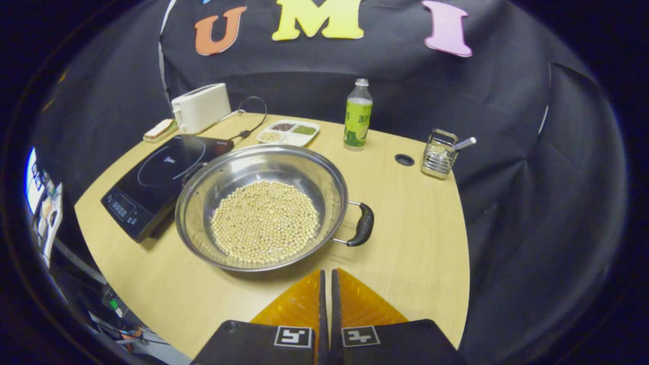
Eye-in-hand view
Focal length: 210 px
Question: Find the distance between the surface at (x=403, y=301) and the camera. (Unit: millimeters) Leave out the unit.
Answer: 219

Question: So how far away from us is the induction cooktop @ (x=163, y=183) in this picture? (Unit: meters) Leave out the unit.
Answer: 0.340

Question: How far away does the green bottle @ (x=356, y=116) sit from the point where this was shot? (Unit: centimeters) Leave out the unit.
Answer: 46.7

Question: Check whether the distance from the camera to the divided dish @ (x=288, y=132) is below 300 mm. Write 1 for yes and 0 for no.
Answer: 0

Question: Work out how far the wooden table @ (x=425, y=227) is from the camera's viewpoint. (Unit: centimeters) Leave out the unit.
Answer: 32.8

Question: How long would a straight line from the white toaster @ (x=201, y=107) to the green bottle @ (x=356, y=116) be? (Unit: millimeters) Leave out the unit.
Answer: 544

